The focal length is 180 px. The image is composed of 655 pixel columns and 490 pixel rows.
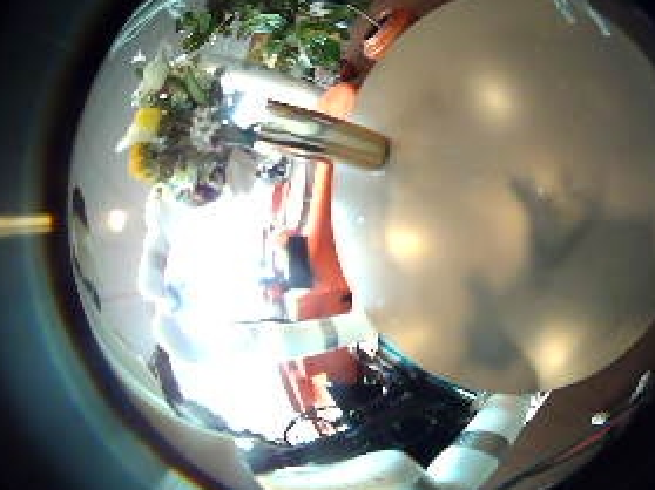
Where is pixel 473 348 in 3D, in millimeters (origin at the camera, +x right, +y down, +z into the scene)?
(196, 172, 189)

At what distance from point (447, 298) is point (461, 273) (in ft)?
0.166

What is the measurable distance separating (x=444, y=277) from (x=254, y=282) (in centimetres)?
568.0

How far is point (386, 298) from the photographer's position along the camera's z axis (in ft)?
1.213

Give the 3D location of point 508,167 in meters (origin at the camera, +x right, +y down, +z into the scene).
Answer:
(0.225, -0.090, 0.128)

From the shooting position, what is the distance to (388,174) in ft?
1.156

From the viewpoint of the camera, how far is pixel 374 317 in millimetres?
409

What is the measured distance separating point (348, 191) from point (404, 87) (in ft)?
1.090

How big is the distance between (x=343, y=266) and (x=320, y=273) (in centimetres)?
74.4

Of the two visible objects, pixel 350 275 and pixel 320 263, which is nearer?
pixel 350 275

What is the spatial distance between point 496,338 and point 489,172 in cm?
24.0

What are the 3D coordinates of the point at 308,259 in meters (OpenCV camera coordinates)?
(-0.130, 0.098, 1.267)

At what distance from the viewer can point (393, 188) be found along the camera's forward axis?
33.9 cm

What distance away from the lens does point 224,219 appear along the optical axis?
481.0cm

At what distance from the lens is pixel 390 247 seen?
35.1 cm

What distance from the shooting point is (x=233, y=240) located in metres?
5.040

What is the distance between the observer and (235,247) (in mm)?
5117

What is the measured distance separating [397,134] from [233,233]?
5497 millimetres

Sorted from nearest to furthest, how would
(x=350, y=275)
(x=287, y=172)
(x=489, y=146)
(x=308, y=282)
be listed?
(x=489, y=146) < (x=350, y=275) < (x=308, y=282) < (x=287, y=172)

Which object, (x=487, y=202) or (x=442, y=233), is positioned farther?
(x=442, y=233)

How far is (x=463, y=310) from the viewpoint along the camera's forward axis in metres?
0.207

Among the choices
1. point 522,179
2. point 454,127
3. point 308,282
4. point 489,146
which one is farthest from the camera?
point 308,282

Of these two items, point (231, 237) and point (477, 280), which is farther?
point (231, 237)
